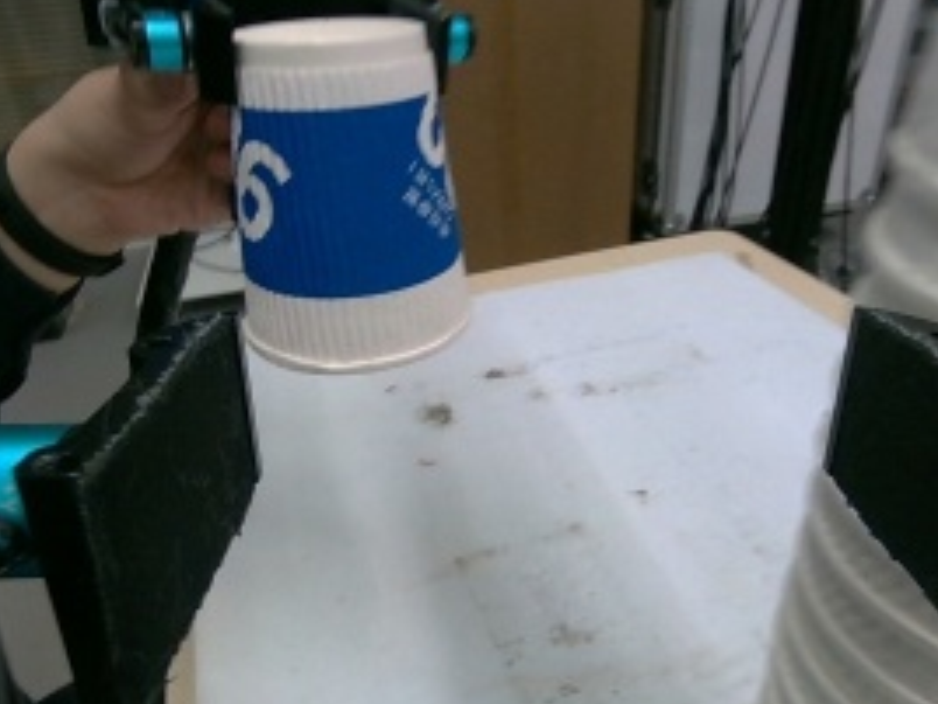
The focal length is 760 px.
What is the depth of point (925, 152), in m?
0.12
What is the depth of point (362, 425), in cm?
53.5
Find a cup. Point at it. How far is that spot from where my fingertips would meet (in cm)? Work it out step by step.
Where the fingertips would meet: at (542, 439), depth ≈ 11.2 cm
Cup: at (344, 204), depth ≈ 21.3 cm
Forward = object depth - fingertip depth = 21.3 - 11.2 = 10.1 cm
Right of the fingertips ≈ -4.7 cm
Down from the fingertips ≈ -6.0 cm
Straight-line distance = √(forward² + right² + down²) = √(10.1² + (-4.7)² + (-6.0)²) = 12.7 cm
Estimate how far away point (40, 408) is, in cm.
183.7
